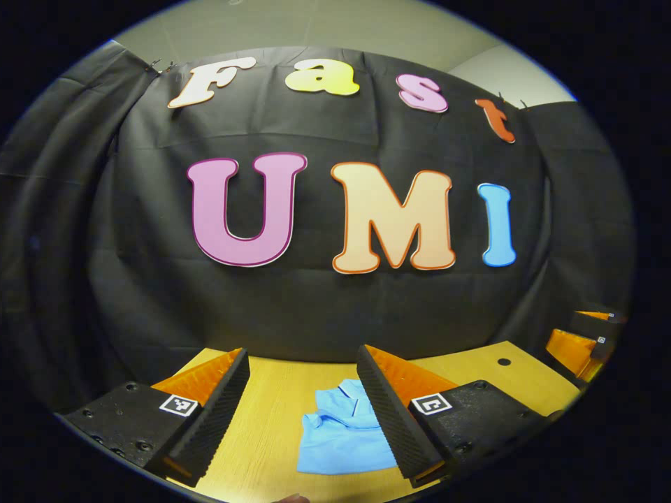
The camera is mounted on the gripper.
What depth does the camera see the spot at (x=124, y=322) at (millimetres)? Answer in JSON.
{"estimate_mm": 444}
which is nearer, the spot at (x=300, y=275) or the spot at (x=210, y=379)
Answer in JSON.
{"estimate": "spot at (x=210, y=379)"}
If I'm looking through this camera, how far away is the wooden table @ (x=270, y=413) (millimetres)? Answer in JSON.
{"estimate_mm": 329}
